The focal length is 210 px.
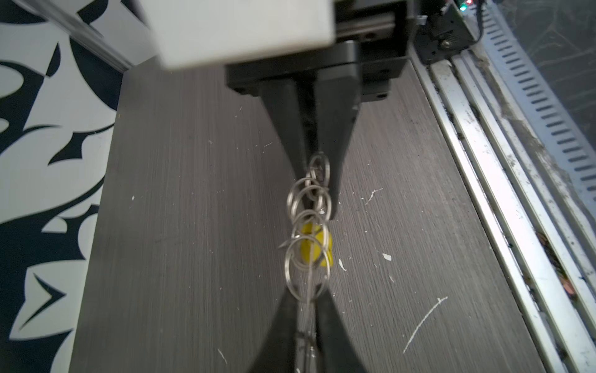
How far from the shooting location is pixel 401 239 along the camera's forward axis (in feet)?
0.902

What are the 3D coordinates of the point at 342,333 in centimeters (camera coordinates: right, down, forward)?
(1.2, 4.6, 6.7)

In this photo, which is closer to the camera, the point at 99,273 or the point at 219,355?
the point at 219,355

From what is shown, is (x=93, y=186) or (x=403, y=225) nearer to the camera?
(x=403, y=225)

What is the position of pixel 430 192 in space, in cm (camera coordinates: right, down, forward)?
(16.8, 1.8, 28.0)

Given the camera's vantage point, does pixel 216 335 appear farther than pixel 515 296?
Yes

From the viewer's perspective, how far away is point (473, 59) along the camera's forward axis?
0.307m

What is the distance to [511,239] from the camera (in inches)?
9.60

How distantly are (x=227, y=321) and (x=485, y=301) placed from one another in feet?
1.104

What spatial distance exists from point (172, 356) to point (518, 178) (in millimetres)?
540

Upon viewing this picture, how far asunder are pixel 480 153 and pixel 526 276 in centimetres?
14.1

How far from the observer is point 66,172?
474mm

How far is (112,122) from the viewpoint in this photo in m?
0.589

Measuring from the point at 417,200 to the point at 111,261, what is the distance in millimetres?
579

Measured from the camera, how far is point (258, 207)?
13.86 inches

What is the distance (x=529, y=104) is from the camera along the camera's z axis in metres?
0.271

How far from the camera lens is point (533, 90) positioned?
0.273m

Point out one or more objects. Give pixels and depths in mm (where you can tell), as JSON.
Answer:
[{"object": "yellow-headed key", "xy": [316, 250]}, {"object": "worktop", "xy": [193, 225], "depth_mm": 383}]
